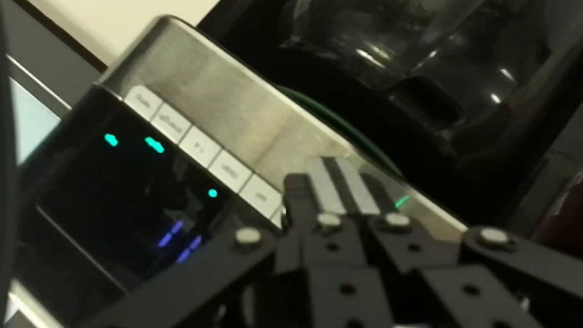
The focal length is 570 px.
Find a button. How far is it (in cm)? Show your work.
Pixel: (230, 170)
Endpoints: (215, 159), (244, 183)
Size in pixels = sqrt((244 - 215)^2 + (183 - 159)^2) = 38 px
Real size: about 1.5 cm
Distance from the camera = focal length * real size / size in pixels = 570 * 1.5 / 38 = 22.5 cm
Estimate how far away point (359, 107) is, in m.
0.258
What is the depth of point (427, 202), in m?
0.219
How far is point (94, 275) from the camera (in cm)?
22.3
